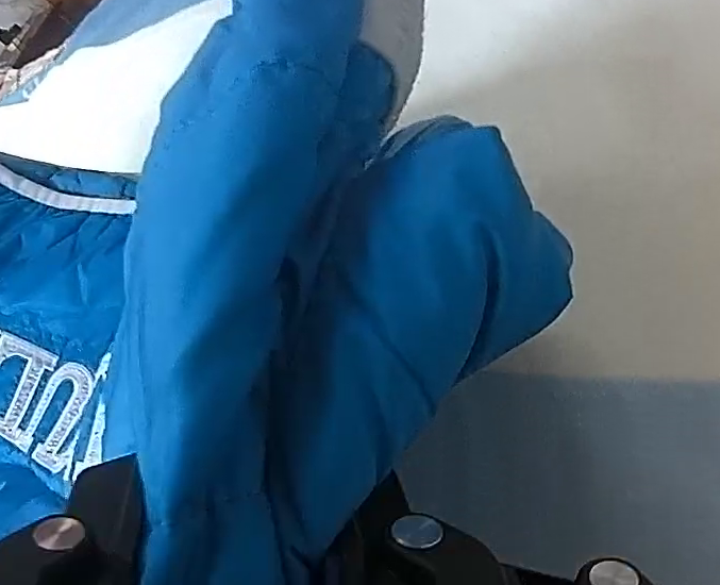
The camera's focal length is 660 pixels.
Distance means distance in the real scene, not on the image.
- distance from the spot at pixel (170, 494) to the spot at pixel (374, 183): 5.6 centimeters.
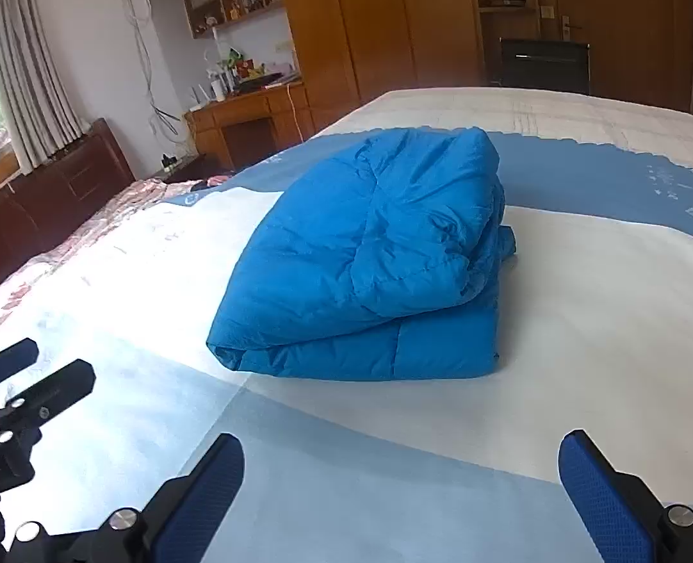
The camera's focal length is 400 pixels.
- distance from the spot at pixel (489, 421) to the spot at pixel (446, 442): 2.9 centimeters.
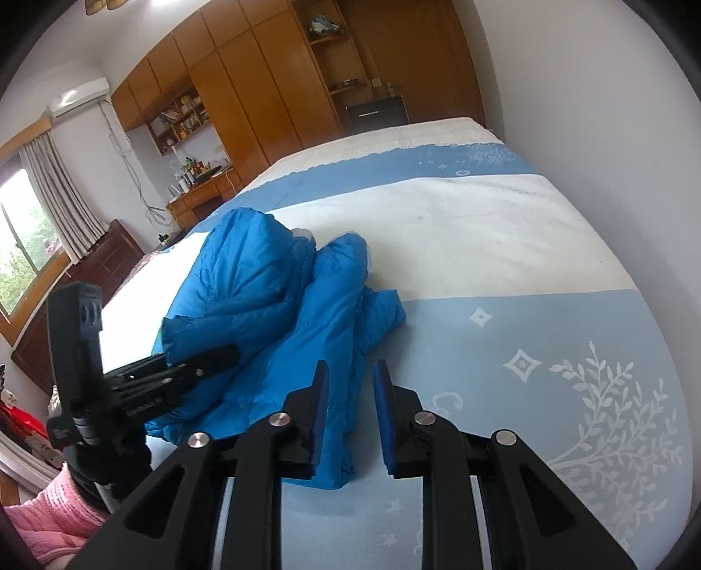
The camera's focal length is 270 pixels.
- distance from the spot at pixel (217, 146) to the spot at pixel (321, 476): 340.0 centimeters.
